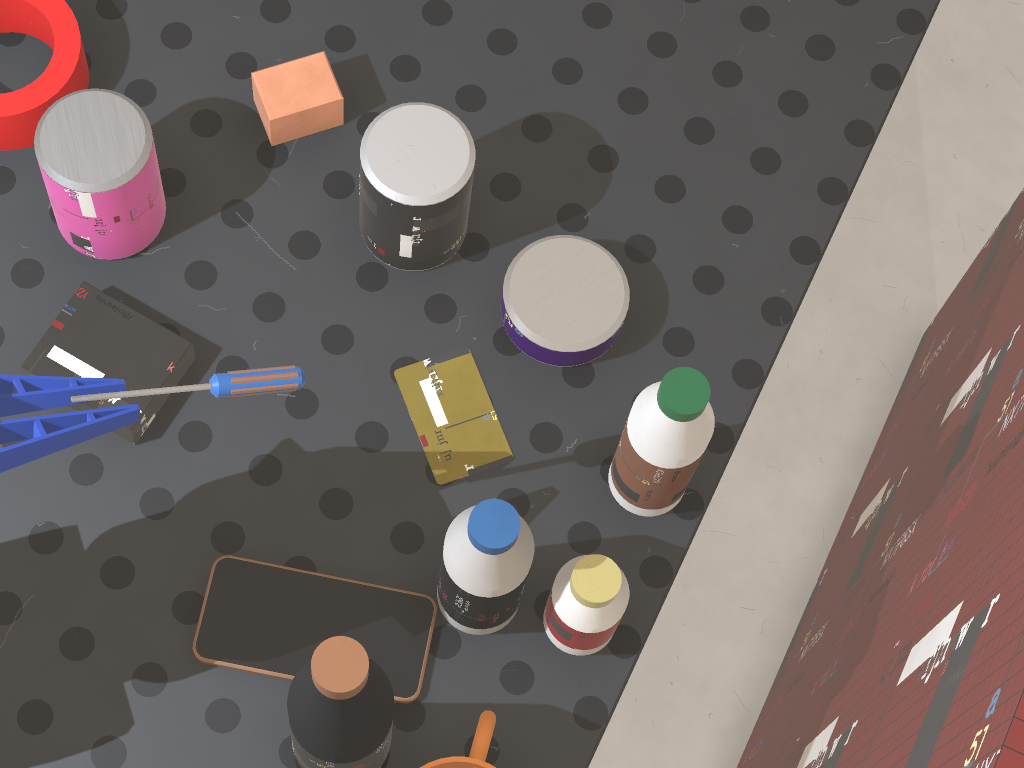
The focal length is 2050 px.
Input: ok so the can seen at (564, 300) and the point at (805, 687), which one is further away from the camera in this shot
Output: point at (805, 687)
Input: I'm trying to figure out if the point at (833, 465) or the card seen at (453, 415) is closer to the camera. Which?
Output: card seen at (453, 415)
Input: Compute the depth of the bottle seen at (662, 443) in camera coordinates. Measure in cm. A rough figure will do. Just the number.
Output: 123
